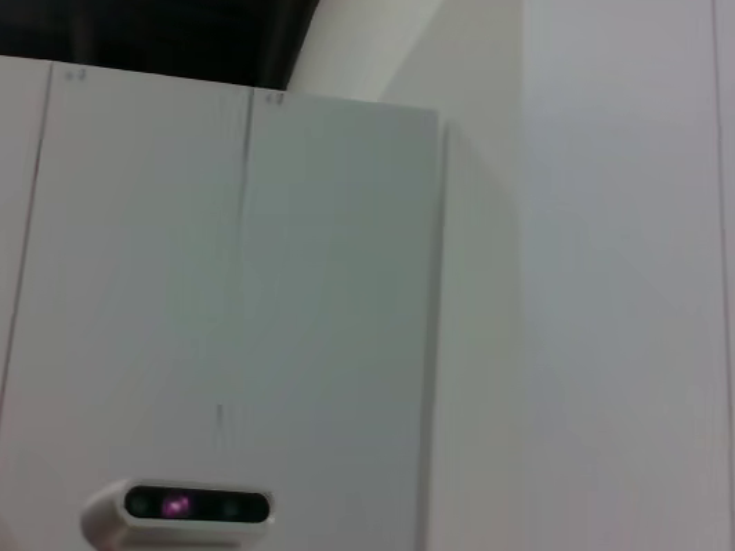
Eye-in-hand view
1. What depth does the camera see the spot at (380, 326) at?
1.47 meters
2. What depth does the camera see the spot at (608, 91) at?
0.93 meters
3. What depth does the camera see the spot at (104, 144) at?
1.49 meters
4. What depth does the camera see the spot at (727, 51) at?
0.75 meters
